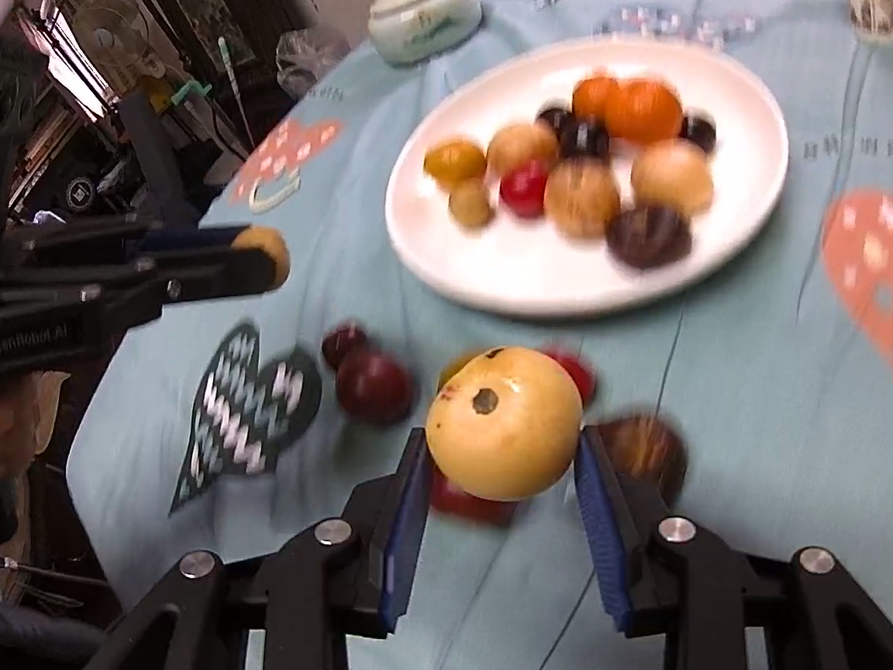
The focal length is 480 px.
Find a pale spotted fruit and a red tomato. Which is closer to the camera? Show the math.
Pale spotted fruit: pixel (506, 417), depth ≈ 10.1 cm
Red tomato: pixel (523, 186), depth ≈ 26.3 cm
Comparison: 10.1 < 26.3
Closer to the camera: pale spotted fruit
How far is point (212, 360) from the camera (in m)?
0.324
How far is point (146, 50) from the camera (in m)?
1.403
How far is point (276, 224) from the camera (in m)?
0.389
